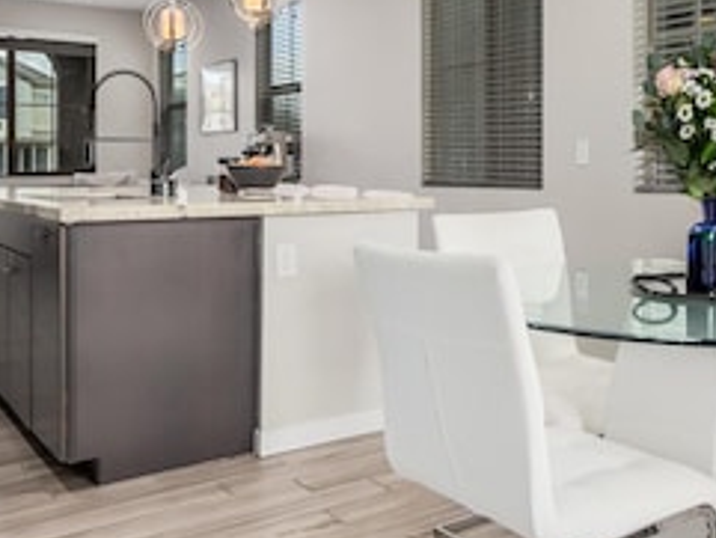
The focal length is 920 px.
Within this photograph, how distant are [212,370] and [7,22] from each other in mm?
7620

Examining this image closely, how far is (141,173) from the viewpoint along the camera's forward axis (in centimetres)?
1075

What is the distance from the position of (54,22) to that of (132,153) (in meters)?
1.63

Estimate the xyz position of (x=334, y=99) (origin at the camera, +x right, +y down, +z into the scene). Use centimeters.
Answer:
(-15, -125, 679)

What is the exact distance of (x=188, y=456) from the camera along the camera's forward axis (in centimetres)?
348

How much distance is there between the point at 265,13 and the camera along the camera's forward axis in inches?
167

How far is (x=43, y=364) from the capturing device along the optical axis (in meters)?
3.53

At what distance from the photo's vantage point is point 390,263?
1.66m

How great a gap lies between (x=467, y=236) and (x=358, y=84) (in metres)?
3.86

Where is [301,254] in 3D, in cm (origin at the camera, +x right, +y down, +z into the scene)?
(-19, -7, 355)

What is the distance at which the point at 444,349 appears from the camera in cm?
161

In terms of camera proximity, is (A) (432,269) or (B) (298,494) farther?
(B) (298,494)

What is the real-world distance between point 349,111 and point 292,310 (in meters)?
3.31

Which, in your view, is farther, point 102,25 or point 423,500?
point 102,25

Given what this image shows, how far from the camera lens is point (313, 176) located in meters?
7.15

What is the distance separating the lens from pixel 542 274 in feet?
8.83

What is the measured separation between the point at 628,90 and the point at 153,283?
2.23 m

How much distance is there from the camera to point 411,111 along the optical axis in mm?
5898

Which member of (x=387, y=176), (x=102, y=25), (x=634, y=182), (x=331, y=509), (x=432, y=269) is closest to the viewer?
(x=432, y=269)

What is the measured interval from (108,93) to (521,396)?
9.74 metres

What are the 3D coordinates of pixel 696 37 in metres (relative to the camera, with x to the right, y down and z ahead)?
(1.49, -1.02, 3.81)

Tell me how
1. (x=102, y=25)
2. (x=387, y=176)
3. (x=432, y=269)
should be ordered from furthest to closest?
(x=102, y=25) > (x=387, y=176) > (x=432, y=269)

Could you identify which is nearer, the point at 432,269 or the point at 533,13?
the point at 432,269
